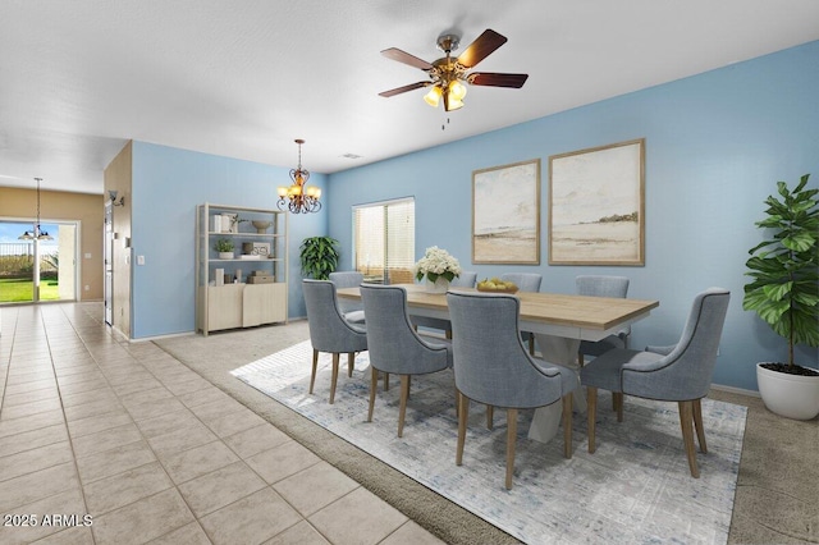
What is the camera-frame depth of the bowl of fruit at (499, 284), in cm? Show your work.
Opposite edges: (476, 286), (518, 288)
Actual size parallel to the image plane ≈ 32.6 cm
Size in pixels = √((518 - 476)² + (288 - 286)²) = 42 px
Focal length ≈ 370 px
Distance from the camera = focal length · actual size / size in pixels = 370 · 32.6 / 42 = 287.2 cm
